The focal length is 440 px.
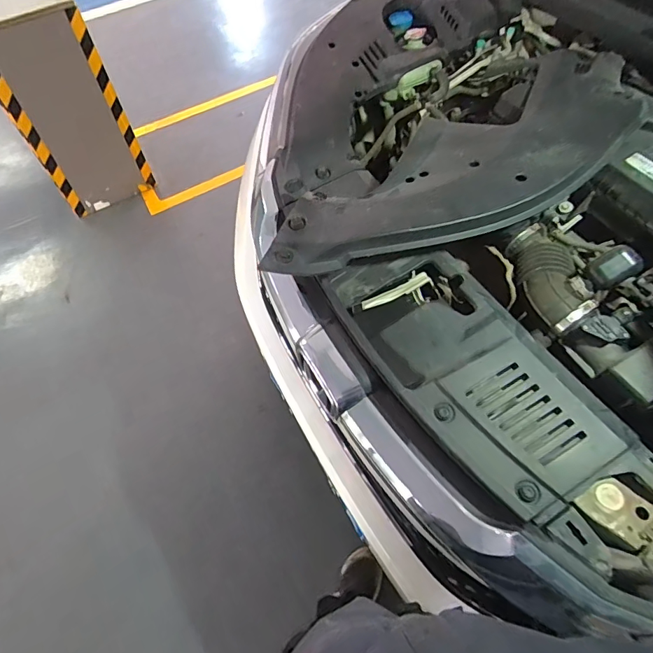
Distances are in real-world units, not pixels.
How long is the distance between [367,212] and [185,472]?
1121 mm

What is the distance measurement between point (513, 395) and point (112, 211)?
195.9cm

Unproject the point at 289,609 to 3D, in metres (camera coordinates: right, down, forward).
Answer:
(-0.114, 0.794, 1.341)

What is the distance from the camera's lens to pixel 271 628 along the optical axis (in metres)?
1.312

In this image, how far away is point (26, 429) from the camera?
1581mm

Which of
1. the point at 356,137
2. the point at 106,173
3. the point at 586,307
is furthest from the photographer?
the point at 106,173

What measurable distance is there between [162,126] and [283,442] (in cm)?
177.8

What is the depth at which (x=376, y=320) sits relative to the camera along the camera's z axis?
724 millimetres

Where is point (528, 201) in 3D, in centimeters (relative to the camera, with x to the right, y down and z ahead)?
(34.3, -21.7, 76.2)

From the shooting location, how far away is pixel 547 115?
2.568ft

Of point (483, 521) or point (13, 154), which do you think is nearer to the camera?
point (483, 521)

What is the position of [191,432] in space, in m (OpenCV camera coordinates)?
(-0.466, 0.356, 1.512)

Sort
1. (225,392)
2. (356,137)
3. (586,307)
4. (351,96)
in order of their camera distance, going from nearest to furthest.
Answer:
(586,307), (351,96), (356,137), (225,392)

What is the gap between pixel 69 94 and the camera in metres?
1.546

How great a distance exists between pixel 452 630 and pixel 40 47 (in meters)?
1.939

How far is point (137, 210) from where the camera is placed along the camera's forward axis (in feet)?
6.538

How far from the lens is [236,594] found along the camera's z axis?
4.414 ft

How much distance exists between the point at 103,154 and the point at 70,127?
0.574 feet

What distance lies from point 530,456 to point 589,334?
206 mm

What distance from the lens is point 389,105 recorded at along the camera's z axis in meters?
1.027

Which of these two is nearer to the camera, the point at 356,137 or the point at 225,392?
the point at 356,137

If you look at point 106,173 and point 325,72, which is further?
point 106,173

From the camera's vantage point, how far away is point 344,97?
3.075ft
